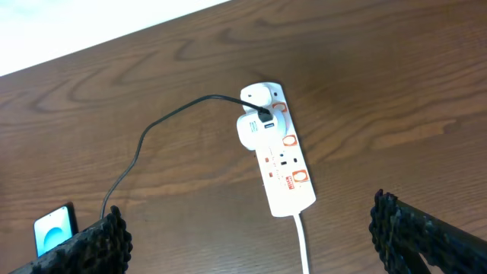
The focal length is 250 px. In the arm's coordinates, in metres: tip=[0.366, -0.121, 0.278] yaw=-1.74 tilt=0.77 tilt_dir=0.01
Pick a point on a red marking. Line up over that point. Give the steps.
Red marking: at (288, 178)
Spot straight below the gripper: (276, 221)
Error right in the image ≈ 0.021 m
Error up in the image ≈ 0.057 m
Image right, in the arm's axes = (cos(yaw), sin(yaw)) = (cos(-1.74), sin(-1.74)) = (-0.168, -0.986)
Image up, in the arm's axes = (-sin(yaw), cos(yaw)) = (0.986, -0.168)
Move = error right * image right + error up * image up = 0.021 * (-0.168, -0.986) + 0.057 * (0.986, -0.168) = (0.053, -0.030) m
Goal = tip + move = (0.366, -0.121) + (0.053, -0.030) = (0.419, -0.151) m
Length of the move = sqrt(0.053^2 + (-0.030)^2) = 0.061 m
Lined up before the move (within 0.02 m)? 0.061 >= 0.02, so no
